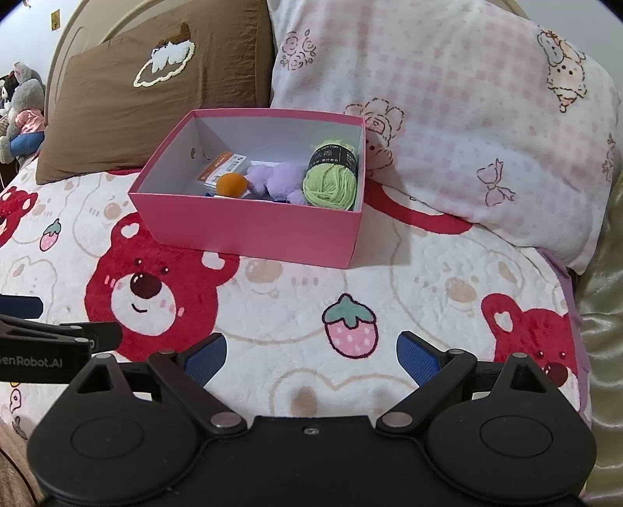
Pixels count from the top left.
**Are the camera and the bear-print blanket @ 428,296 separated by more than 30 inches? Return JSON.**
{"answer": false}

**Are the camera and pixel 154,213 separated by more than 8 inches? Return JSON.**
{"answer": true}

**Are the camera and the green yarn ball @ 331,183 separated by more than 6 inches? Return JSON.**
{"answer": true}

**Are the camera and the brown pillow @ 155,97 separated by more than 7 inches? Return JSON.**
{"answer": true}

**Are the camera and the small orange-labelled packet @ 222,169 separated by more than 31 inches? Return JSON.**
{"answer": false}

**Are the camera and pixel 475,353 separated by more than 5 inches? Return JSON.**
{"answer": true}

